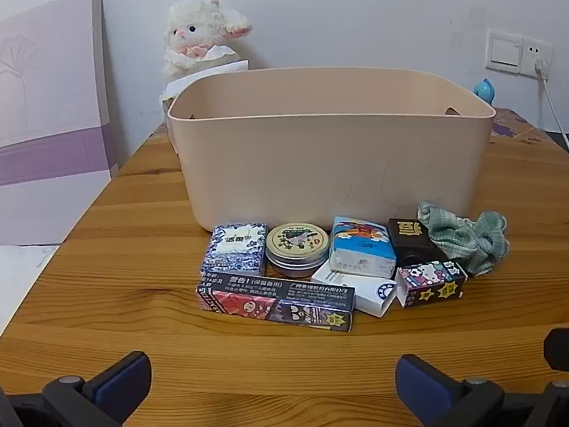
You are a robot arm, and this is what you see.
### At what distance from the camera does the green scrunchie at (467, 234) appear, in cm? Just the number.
28

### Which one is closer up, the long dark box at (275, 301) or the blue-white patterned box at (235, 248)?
long dark box

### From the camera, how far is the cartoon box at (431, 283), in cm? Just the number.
27

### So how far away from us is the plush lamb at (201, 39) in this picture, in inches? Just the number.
23

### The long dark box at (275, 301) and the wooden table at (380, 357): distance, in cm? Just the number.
8

